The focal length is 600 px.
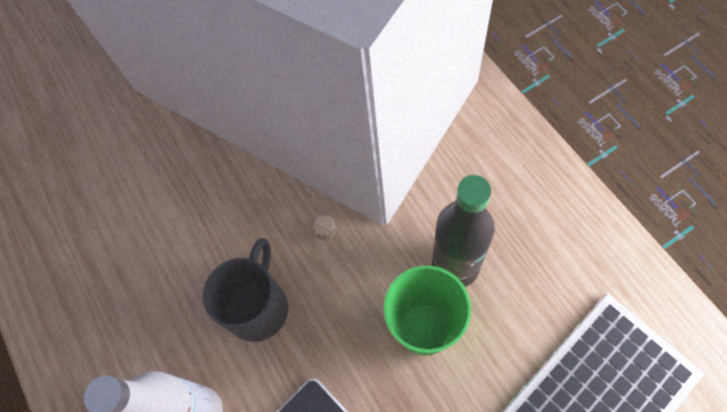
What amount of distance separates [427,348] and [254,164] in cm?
33.6

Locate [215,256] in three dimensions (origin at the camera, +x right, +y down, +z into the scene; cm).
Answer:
(-18.9, 6.4, 76.8)

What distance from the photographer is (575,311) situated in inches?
27.89

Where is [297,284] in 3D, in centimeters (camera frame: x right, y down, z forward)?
(-8.2, 9.8, 74.6)

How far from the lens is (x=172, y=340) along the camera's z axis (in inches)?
28.74

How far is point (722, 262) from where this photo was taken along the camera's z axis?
5.106ft

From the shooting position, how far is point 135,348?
730 mm

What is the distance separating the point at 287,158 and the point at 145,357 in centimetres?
29.4

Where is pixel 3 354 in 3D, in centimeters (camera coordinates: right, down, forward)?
(-63.1, 25.9, 106.0)

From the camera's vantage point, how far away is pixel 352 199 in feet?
2.445

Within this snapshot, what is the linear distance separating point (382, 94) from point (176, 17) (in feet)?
0.724

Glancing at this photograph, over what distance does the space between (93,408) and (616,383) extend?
20.75 inches

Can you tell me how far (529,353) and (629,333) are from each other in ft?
0.379

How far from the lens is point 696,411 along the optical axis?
65.8 cm

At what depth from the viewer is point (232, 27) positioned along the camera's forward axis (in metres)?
0.519

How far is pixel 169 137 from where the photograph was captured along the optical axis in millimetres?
840

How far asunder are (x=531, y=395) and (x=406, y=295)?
0.575 ft

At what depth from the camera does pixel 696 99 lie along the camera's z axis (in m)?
1.744
